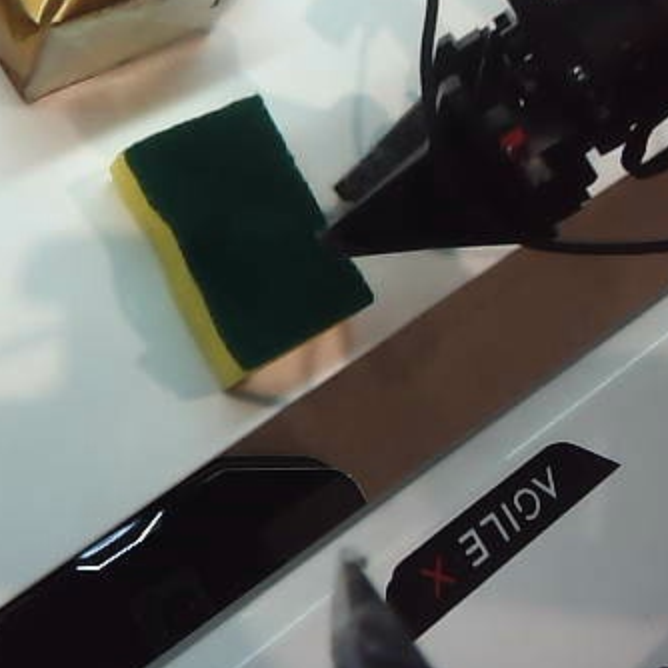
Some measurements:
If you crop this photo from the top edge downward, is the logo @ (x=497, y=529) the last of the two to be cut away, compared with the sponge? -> Yes.
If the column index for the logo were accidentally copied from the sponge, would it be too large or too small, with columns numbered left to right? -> Too small.
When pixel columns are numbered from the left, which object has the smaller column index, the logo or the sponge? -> The sponge.
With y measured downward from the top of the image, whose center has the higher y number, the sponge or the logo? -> The logo.
